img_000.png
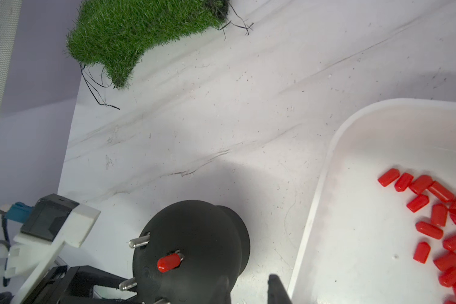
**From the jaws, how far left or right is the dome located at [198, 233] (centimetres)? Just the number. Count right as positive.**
-4.9

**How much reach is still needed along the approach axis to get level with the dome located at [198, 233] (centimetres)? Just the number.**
9.6

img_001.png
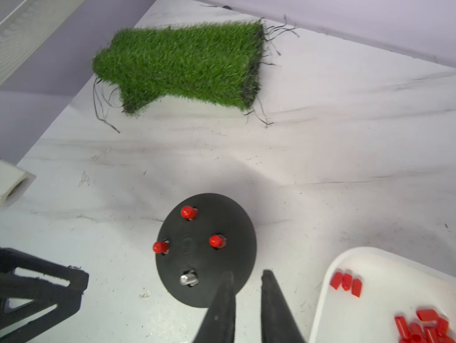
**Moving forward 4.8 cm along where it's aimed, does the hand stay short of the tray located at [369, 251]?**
Yep

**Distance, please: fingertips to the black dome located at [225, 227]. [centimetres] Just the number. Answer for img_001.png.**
12.2

